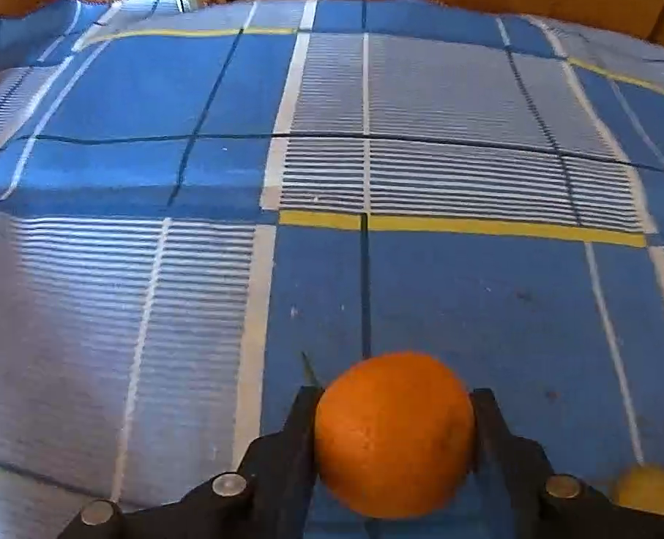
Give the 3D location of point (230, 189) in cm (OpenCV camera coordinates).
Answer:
(-4.2, -3.3, 18.2)

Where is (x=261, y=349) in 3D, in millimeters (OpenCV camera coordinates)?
(-23, 26, 145)

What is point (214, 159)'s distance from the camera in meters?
0.191

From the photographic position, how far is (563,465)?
122mm

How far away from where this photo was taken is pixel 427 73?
0.233 m

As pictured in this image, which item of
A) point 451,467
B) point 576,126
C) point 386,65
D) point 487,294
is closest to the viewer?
point 451,467

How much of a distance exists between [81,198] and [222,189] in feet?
0.217

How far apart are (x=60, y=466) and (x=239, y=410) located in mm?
63

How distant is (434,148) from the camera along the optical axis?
0.648ft

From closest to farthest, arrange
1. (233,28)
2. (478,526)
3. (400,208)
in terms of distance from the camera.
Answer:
(478,526) < (400,208) < (233,28)

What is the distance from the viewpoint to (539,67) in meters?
0.246

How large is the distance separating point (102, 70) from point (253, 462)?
0.819 ft

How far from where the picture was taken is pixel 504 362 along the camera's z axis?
14.4 centimetres

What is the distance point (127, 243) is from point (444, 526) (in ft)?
0.492

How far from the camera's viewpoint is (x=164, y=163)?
189 millimetres

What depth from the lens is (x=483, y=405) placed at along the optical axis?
0.102 m

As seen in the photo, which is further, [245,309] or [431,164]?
[431,164]

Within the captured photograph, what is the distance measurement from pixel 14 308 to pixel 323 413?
128mm

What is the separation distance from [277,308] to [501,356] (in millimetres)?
79

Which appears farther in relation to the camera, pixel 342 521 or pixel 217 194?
pixel 217 194

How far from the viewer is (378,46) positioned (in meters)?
0.249

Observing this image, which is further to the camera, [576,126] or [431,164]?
[576,126]

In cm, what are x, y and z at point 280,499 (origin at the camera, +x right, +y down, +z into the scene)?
(-1.1, 4.3, 7.6)
